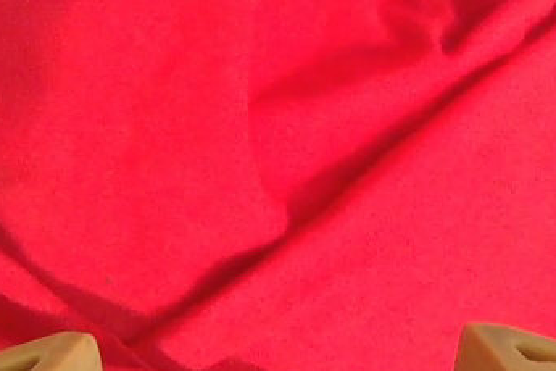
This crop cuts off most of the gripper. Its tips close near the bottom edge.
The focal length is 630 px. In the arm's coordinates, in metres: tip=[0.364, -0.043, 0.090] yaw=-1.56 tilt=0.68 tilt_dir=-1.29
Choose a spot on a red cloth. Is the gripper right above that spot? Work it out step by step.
Red cloth: pixel (261, 65)
Going straight down, the gripper lands at: (84, 199)
Gap right in the image ≈ 0.051 m
Gap up in the image ≈ 0.026 m
Image right, in the arm's axes = (cos(yaw), sin(yaw)) = (cos(-1.56), sin(-1.56)) = (0.011, -1.000)
Image up, in the arm's axes = (-sin(yaw), cos(yaw)) = (1.000, 0.011)
Move = gap right · image right + gap up · image up = 0.051 · (0.011, -1.000) + 0.026 · (1.000, 0.011) = (0.027, -0.051) m
New position = tip + move = (0.364, -0.043) + (0.027, -0.051) = (0.391, -0.094) m
Distance to move = √(0.027² + (-0.051)²) = 0.058 m
Lined up (within 0.02 m)? 0.058 ≥ 0.02, so no
